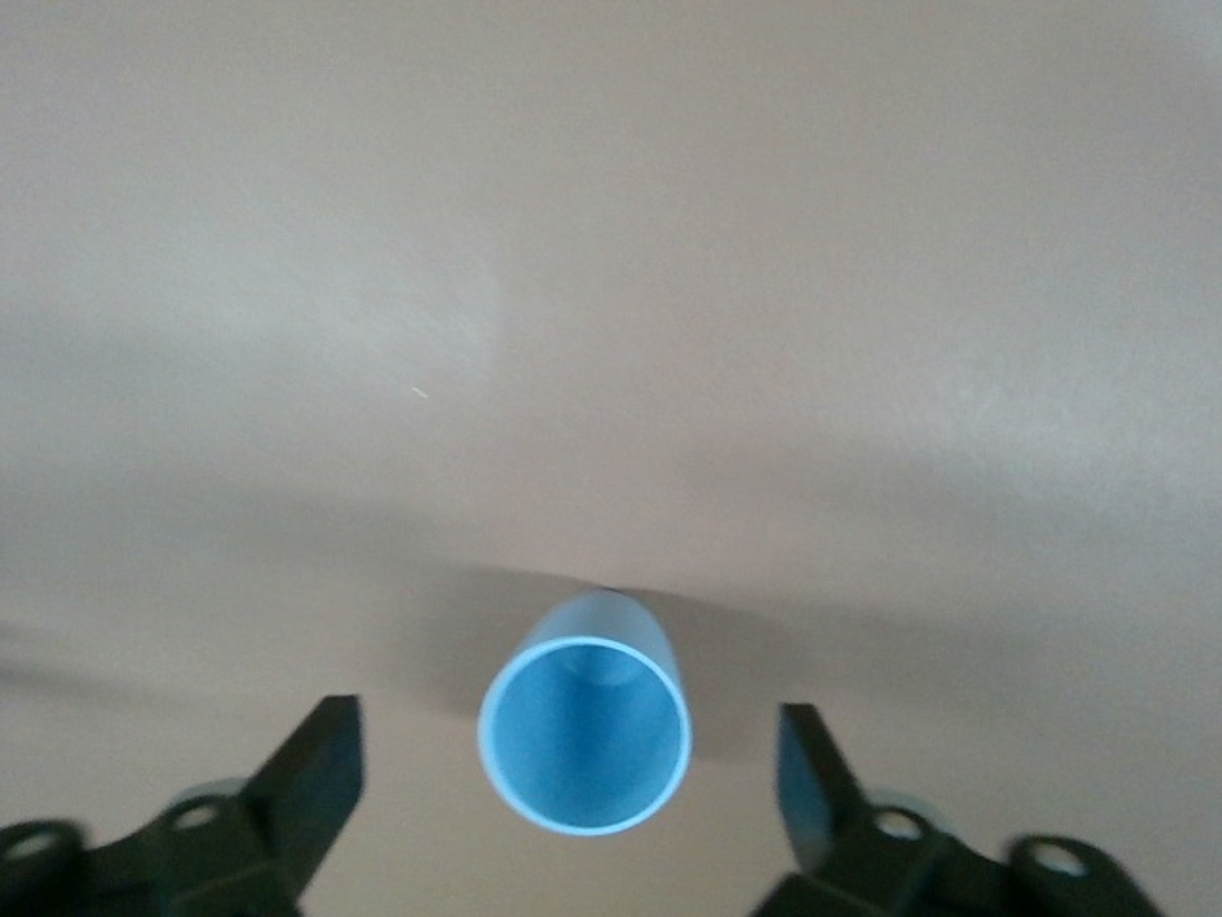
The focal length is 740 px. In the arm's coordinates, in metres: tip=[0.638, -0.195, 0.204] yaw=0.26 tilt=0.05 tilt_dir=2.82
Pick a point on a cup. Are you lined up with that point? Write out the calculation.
Cup: pixel (583, 715)
Where the gripper would land: (614, 563)
Error right in the picture ≈ -0.015 m
Error up in the picture ≈ -0.068 m
Picture right, in the arm's axes = (cos(yaw), sin(yaw)) = (cos(0.26), sin(0.26)) = (0.966, 0.257)
Picture up, in the arm's axes = (-sin(yaw), cos(yaw)) = (-0.257, 0.966)
Move = error right × picture right + error up × picture up = -0.015 × (0.966, 0.257) + (-0.068) × (-0.257, 0.966) = (0.003, -0.070) m
New position = tip + move = (0.638, -0.195) + (0.003, -0.070) = (0.641, -0.265) m
Length of the move = √(0.003² + (-0.070)²) = 0.070 m
Lined up (within 0.02 m)? 0.070 ≥ 0.02, so no
